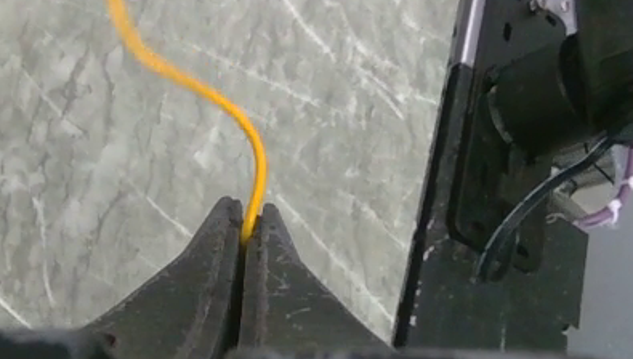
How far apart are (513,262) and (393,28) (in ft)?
0.522

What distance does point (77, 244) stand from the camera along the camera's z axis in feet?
0.979

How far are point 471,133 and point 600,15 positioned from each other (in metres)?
0.105

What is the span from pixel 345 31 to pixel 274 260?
0.320 meters

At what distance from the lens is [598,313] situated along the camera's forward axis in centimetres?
45.7

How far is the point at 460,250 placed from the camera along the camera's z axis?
0.412 meters

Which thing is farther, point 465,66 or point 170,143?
point 465,66

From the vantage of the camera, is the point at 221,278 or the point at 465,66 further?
the point at 465,66

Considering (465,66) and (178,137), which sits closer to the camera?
(178,137)

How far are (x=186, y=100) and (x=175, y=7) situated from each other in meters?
0.051

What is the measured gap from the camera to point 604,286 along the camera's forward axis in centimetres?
46.6

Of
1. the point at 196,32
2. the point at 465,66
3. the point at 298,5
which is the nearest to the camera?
the point at 196,32

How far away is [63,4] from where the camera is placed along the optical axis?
0.320 m

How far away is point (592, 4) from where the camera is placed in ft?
1.170

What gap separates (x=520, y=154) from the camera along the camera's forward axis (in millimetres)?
436

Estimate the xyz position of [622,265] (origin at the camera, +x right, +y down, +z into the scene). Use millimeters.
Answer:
(207, 57, 483)

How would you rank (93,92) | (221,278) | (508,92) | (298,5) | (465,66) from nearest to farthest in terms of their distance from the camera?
1. (221,278)
2. (93,92)
3. (298,5)
4. (508,92)
5. (465,66)

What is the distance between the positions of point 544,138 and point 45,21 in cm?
28.6

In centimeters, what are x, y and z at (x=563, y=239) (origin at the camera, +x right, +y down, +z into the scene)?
(15.8, 3.8, 45.6)

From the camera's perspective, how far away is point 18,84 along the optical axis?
0.986ft

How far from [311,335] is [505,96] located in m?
0.371

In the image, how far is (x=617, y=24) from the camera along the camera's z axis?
0.342m

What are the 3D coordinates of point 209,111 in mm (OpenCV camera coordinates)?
(-55, -35, 348)
